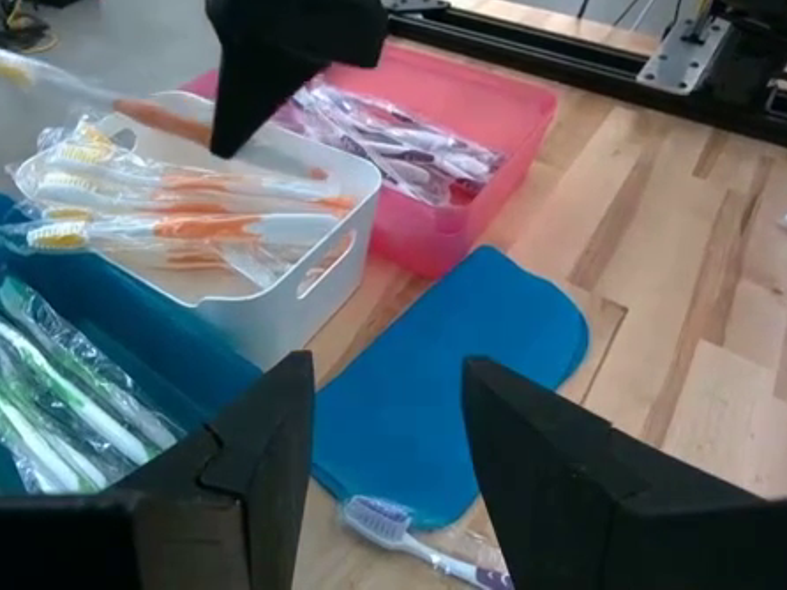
I want to know the distance between the gripper fingertips and the purple toothbrush located at (424, 546). (in centimetres) Digits only.
18.9
